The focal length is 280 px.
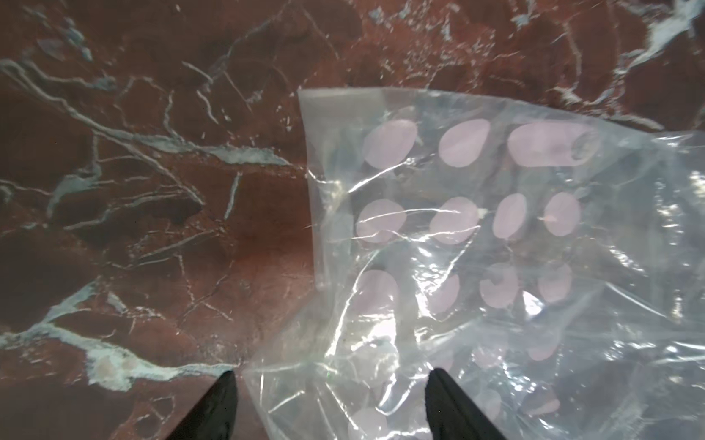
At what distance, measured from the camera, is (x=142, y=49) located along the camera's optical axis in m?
0.11

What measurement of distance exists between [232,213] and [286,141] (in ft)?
0.14

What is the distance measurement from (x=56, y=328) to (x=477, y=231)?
21.6cm

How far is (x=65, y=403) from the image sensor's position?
0.12m

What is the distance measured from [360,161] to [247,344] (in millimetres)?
106

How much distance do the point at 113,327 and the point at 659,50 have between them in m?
0.34

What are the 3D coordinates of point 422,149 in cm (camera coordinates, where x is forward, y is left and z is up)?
(15.4, -3.6, 3.5)

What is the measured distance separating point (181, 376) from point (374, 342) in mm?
102

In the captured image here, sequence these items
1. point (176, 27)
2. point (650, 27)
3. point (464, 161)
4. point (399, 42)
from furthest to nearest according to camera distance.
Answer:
point (650, 27) > point (464, 161) > point (399, 42) > point (176, 27)

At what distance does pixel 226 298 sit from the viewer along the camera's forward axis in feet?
0.45

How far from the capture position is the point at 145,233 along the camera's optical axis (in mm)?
123

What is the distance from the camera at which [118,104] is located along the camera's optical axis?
112 mm

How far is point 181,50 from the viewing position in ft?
0.38

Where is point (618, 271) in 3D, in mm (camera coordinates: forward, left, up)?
(208, -181, -33)

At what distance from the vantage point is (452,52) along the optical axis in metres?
0.15

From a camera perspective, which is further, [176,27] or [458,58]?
[458,58]

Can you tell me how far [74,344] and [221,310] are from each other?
0.07 metres

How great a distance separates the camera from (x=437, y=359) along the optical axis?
17.8 cm

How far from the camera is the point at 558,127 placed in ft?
0.58

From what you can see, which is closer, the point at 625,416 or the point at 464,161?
the point at 464,161

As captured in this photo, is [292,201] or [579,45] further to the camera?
[579,45]

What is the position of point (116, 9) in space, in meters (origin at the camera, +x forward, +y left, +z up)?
(0.107, 0.095, 0.079)

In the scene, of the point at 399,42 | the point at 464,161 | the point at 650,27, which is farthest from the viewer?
the point at 650,27
